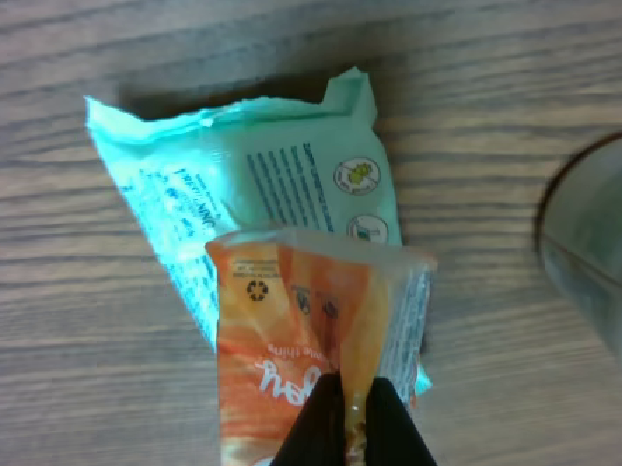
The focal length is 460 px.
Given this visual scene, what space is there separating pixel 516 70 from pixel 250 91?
8.3 cm

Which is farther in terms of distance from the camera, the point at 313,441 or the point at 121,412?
the point at 121,412

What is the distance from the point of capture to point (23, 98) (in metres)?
0.146

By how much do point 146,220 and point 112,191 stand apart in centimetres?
3.0

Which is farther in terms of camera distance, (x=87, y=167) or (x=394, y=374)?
(x=87, y=167)

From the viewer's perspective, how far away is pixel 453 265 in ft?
0.543

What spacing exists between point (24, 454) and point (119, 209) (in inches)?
5.28

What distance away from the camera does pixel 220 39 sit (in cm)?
13.6

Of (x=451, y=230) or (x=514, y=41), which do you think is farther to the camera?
(x=451, y=230)

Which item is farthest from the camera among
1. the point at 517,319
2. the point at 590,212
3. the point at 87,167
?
the point at 517,319

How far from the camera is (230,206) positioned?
0.428ft

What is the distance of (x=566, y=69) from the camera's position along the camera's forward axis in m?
0.134

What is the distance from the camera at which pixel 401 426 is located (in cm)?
6.9

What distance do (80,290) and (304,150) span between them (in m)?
0.108

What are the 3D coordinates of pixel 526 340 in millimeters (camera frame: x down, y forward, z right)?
(45, 180, 90)

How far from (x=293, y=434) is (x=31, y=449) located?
0.652 ft

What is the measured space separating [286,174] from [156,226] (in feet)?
0.138

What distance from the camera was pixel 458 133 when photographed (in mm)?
144

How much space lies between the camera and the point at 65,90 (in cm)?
14.4

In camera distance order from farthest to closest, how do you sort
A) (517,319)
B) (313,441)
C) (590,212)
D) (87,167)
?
1. (517,319)
2. (87,167)
3. (590,212)
4. (313,441)

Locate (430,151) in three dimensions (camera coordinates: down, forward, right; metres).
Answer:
(-0.027, 0.147, 0.040)

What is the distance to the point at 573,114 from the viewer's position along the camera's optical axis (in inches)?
5.49

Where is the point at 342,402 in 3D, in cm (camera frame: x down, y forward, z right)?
(3.1, 8.2, 0.6)
